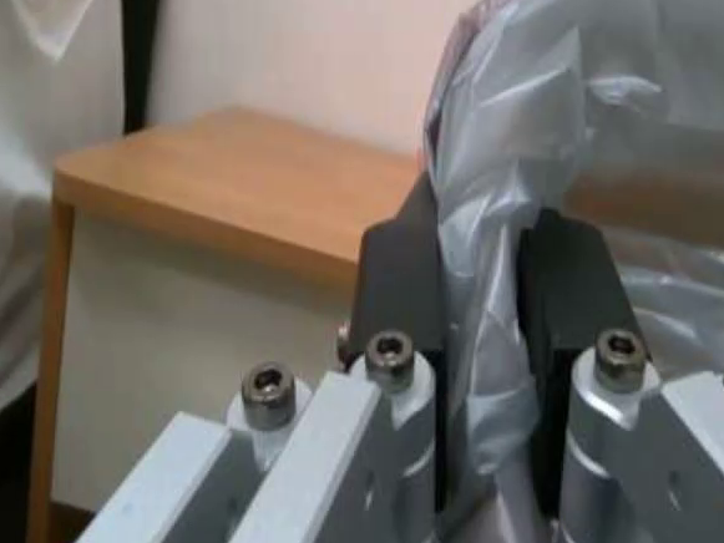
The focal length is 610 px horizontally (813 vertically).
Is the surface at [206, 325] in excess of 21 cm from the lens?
Yes.
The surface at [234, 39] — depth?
66 cm.
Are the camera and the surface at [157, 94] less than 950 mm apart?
Yes.
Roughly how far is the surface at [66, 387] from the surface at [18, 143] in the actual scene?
14 cm.
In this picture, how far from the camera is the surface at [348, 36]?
64 cm.
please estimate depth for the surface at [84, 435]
39 cm.
